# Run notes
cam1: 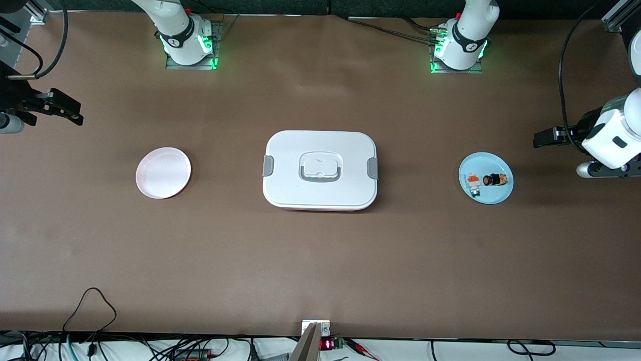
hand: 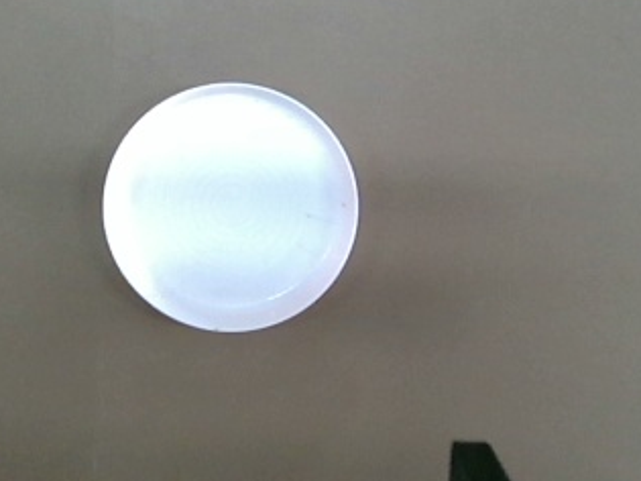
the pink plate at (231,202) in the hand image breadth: 18.7cm.
